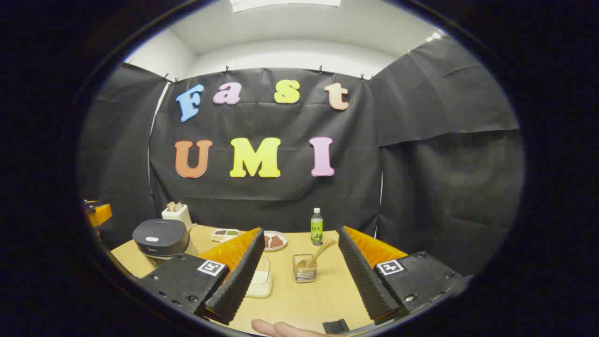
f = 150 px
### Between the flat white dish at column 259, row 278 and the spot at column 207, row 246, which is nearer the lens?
The flat white dish at column 259, row 278

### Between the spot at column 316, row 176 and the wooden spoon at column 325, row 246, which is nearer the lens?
The wooden spoon at column 325, row 246

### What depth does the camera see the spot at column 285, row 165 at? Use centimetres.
About 102.8 centimetres

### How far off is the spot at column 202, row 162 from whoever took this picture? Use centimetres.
About 91.3 centimetres

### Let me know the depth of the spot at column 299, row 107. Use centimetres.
About 102.3 centimetres

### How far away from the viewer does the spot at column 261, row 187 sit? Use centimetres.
About 99.6 centimetres

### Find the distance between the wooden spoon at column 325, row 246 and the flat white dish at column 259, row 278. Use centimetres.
About 26.6 centimetres

